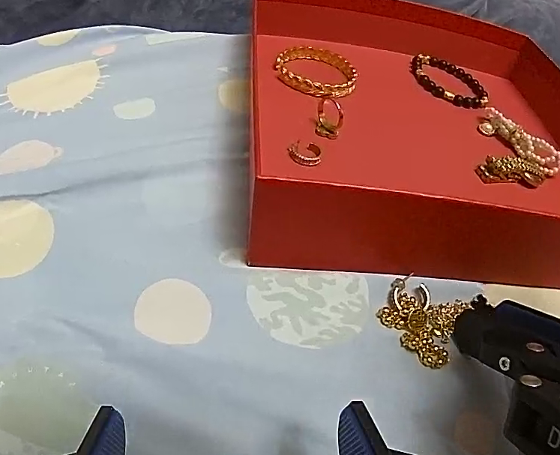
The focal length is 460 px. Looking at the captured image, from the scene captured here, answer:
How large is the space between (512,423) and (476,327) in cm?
6.1

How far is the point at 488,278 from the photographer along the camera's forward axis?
0.204 metres

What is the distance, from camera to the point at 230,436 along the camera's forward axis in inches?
5.61

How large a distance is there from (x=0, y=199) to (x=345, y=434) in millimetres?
191

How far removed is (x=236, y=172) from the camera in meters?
0.232

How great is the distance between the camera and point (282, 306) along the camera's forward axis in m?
0.181

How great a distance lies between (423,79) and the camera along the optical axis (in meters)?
0.330

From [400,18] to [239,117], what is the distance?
179 mm

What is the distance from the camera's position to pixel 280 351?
16.8 cm

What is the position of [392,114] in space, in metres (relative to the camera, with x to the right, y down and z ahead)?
(0.074, -0.076, 0.296)

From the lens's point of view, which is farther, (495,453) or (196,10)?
(196,10)

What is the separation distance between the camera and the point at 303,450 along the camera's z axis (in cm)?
14.3

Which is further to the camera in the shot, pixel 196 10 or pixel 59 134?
pixel 196 10

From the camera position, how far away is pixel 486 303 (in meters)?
0.199

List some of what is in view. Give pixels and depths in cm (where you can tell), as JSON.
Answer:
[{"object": "tangled gold chain necklace", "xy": [417, 321]}, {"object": "red tray", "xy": [417, 247], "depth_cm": 18.7}]

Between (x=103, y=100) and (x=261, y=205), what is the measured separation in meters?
0.156

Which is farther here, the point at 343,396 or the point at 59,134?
the point at 59,134

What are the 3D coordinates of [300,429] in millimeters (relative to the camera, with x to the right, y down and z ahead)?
(8, 68, 149)
